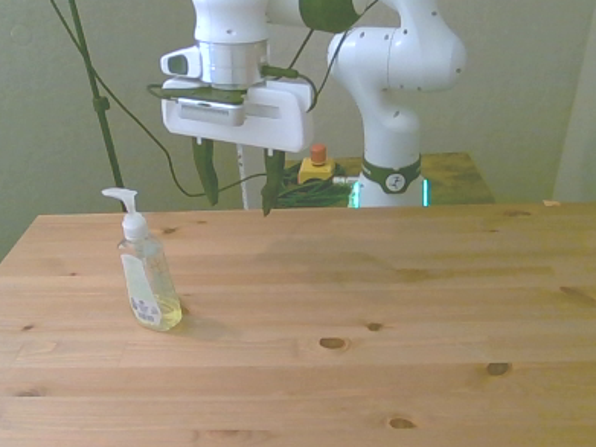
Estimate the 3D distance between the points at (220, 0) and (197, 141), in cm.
19.2
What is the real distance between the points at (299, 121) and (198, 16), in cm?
16.1
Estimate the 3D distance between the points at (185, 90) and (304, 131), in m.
0.161
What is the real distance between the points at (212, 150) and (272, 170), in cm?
9.9
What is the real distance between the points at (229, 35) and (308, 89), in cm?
10.6
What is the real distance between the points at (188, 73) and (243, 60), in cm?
7.6
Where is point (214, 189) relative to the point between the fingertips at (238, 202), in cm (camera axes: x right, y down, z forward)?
-3.5, -1.8, 1.2
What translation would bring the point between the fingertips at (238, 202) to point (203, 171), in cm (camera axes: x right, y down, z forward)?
-4.5, -3.9, -1.4
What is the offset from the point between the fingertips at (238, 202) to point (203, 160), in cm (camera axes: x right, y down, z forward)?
-4.4, -5.2, -2.3
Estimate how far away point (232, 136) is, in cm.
74.8
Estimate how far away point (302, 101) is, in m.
0.702
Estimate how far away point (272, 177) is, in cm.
76.3
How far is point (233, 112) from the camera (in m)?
0.731
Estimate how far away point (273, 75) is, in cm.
70.0
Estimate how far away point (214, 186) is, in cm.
82.6
